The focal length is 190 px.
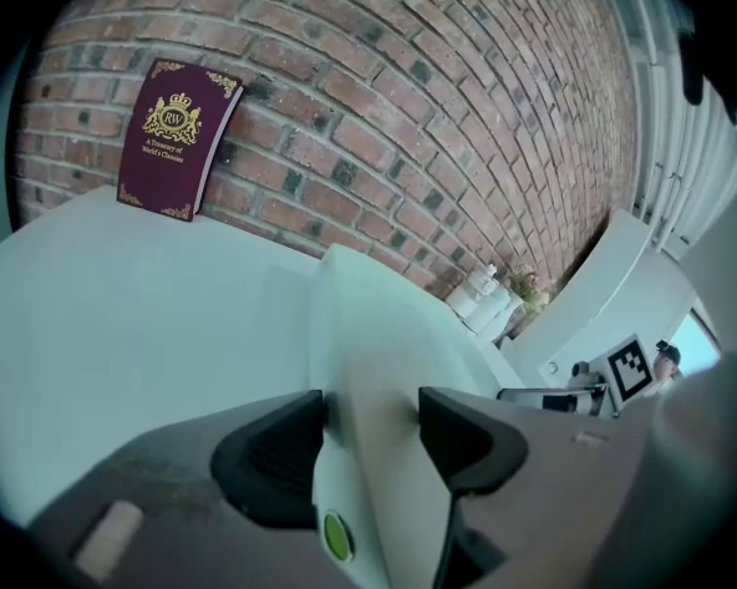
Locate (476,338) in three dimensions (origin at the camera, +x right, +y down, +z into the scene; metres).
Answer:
(0.361, 0.147, 0.572)

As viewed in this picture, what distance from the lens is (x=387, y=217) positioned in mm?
366

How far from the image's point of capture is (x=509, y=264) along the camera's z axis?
1.953 feet

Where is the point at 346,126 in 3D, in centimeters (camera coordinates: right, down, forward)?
(-3.4, -26.9, 23.8)

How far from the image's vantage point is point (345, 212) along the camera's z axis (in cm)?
33.5

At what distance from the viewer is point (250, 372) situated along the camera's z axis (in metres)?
0.15

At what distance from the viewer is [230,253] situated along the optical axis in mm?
237

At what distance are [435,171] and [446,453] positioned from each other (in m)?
0.42

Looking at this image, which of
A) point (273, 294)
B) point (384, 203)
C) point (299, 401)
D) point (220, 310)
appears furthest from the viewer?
point (384, 203)

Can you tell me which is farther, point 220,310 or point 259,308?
point 259,308

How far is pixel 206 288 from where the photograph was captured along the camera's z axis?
0.17 metres

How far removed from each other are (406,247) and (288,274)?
10.67 inches

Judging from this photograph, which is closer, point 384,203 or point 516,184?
point 384,203

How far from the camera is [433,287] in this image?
54.5cm

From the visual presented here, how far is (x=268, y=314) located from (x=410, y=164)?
0.35 metres

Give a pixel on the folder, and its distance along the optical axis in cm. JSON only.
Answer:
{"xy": [374, 370], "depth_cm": 11.6}

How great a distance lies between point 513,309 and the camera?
21.63 inches

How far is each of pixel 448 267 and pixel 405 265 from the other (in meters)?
0.15
